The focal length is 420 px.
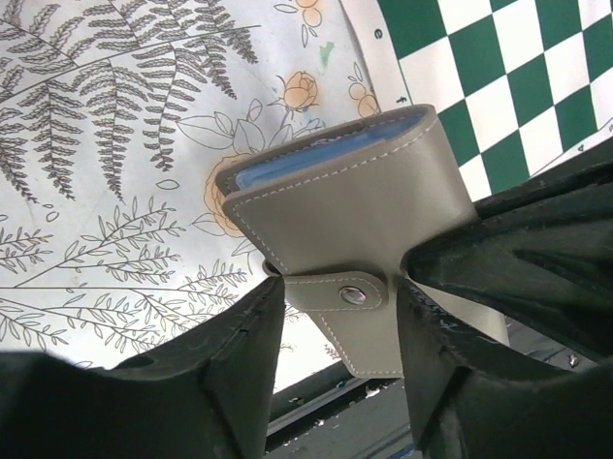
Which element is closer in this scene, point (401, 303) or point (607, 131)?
point (401, 303)

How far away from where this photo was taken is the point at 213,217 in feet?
0.667

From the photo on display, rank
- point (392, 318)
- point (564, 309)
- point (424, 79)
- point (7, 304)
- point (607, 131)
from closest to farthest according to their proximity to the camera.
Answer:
point (564, 309) → point (392, 318) → point (7, 304) → point (424, 79) → point (607, 131)

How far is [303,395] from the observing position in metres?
0.246

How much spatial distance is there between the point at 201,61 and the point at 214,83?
10 mm

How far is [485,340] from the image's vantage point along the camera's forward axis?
0.284 feet

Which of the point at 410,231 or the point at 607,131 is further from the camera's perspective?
the point at 607,131

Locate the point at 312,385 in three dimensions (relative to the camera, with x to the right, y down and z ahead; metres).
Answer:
(0.004, 0.093, 0.247)

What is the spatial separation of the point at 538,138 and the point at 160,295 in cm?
25.9

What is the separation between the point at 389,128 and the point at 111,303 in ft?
0.485

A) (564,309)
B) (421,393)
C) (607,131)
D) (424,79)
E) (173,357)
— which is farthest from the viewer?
(607,131)

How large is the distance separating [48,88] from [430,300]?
0.531 feet

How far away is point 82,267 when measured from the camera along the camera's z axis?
186 mm

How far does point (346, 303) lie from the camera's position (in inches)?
5.94

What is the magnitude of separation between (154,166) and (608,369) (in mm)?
185

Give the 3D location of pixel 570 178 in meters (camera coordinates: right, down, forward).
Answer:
(0.077, -0.015, 0.115)

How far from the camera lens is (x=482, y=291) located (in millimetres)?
133

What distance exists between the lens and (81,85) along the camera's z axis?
17.3 cm

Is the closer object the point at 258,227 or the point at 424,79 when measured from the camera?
the point at 258,227

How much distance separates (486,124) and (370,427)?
0.692ft

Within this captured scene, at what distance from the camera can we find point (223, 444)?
0.257 feet

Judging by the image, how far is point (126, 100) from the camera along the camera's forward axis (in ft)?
0.588

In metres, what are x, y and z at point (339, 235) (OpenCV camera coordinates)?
(0.011, 0.002, 0.135)
